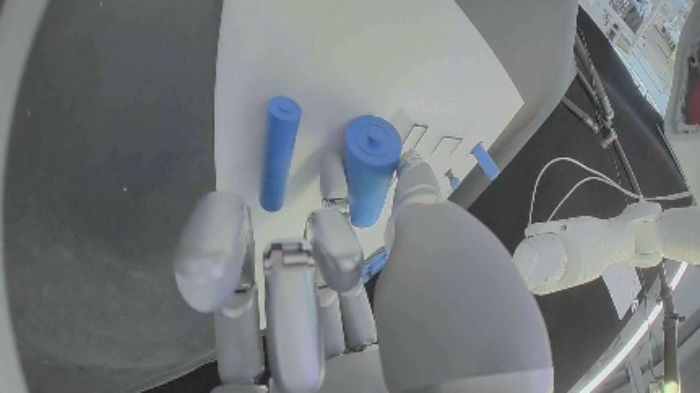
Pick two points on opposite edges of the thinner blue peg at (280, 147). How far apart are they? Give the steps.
True span ≈ 4.8 cm
Opposite edges: (273, 212), (286, 97)
Span in the image = √((286 − 273)² + (212 − 97)²) = 116 px
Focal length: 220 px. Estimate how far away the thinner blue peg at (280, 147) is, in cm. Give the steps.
Distance from the camera = focal length × true span ÷ span in the image = 220 × 4.8 ÷ 116 = 9.1 cm
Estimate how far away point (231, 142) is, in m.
0.08
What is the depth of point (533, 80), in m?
0.24
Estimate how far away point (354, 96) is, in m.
0.11
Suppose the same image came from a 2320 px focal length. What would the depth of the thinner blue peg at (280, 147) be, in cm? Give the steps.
Distance from the camera = focal length × true span ÷ span in the image = 2320 × 4.8 ÷ 116 = 96.0 cm
